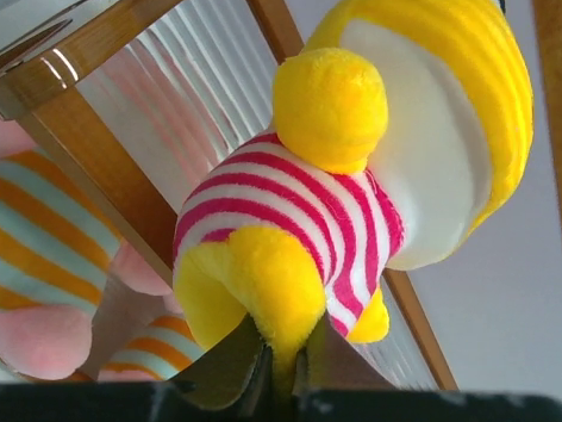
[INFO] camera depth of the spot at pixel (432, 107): 0.142 m
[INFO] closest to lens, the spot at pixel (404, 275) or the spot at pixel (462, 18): the spot at pixel (462, 18)
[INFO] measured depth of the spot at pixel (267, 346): 0.096 m
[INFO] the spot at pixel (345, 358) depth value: 0.086 m
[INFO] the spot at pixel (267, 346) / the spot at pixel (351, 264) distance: 0.052 m
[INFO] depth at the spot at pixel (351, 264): 0.140 m
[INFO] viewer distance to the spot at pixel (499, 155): 0.147 m
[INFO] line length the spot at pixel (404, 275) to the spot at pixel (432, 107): 0.226 m
